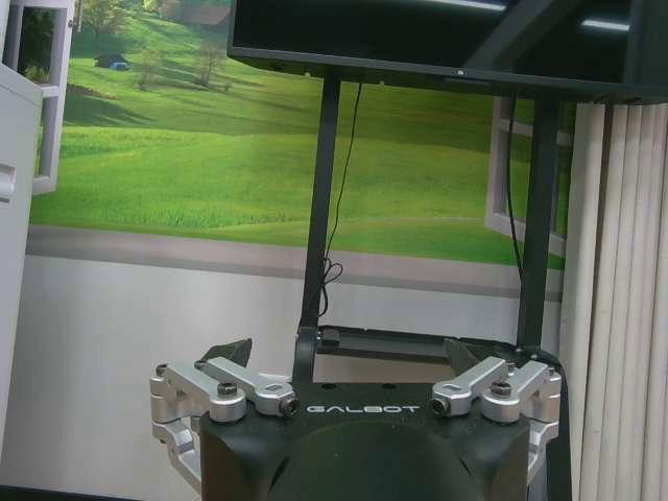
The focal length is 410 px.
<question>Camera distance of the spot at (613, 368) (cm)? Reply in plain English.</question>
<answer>It's about 91.2 cm away.</answer>
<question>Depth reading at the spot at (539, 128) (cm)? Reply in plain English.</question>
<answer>Approximately 96.4 cm.</answer>
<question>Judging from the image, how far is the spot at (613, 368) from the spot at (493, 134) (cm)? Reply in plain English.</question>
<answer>I'd say 63.3 cm.</answer>
